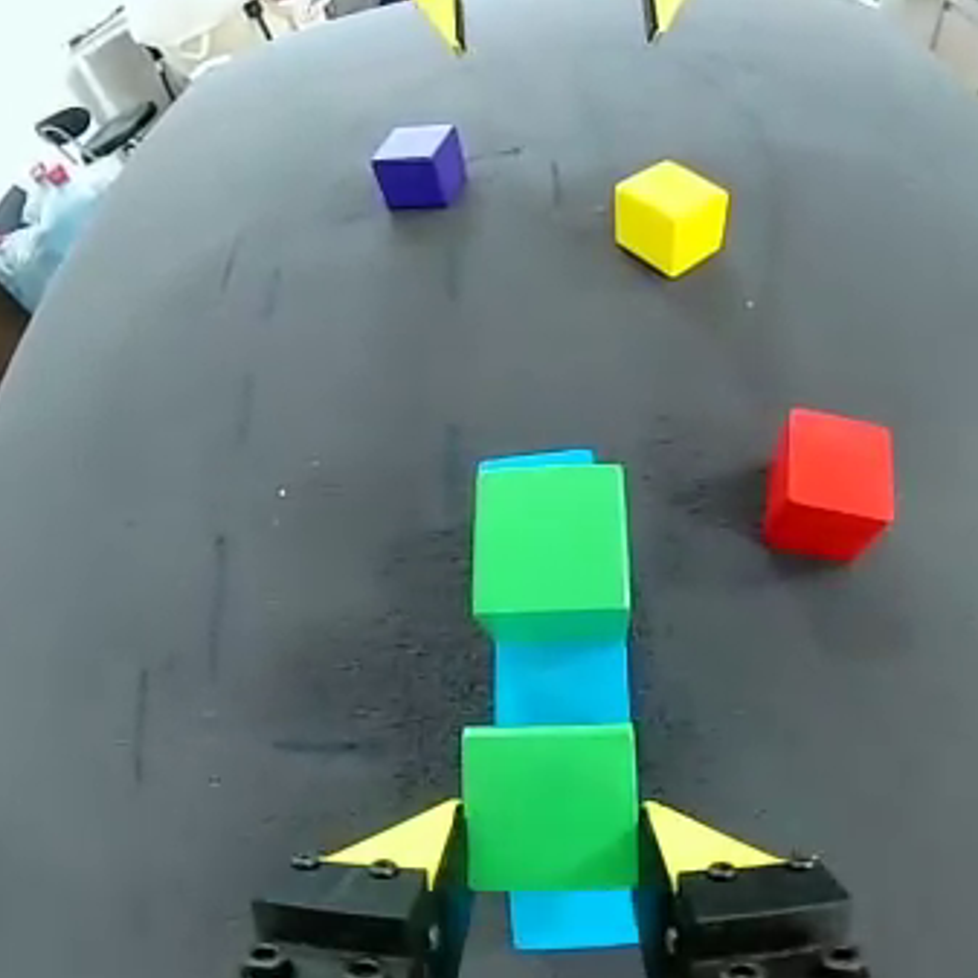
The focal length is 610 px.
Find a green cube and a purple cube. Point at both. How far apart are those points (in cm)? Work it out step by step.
Green cube: at (552, 790), depth: about 9.9 cm
Purple cube: at (422, 158), depth: about 21.0 cm
Gap in the image plane: about 22.1 cm
Depth gap = 21.0 - 9.9 = 11.1 cm
Total distance = sqrt(gap in the image plane^2 + depth gap^2) = sqrt(22.1^2 + 11.1^2) = 24.7 cm
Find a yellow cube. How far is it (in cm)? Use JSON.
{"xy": [668, 210], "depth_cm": 18.4}
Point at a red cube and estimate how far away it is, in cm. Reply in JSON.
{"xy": [828, 480], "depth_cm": 14.7}
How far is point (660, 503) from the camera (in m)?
0.181
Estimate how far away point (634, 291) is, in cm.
20.9
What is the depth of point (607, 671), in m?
0.138
